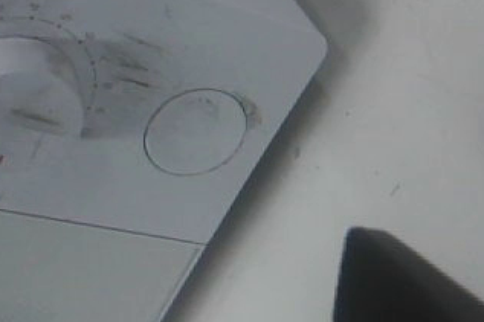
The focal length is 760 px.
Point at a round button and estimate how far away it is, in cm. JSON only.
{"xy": [194, 133], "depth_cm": 25.1}
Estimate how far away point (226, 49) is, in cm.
23.6
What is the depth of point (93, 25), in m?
0.220
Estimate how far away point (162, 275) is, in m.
0.287
